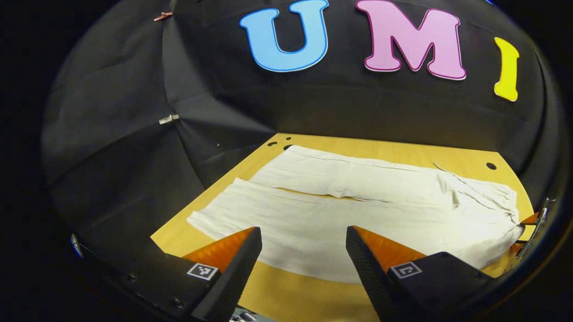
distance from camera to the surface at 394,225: 314 mm
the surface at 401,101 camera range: 461 mm
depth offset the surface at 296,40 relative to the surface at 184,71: -225 mm
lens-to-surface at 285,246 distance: 334 mm
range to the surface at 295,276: 266 mm
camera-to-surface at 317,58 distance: 473 mm
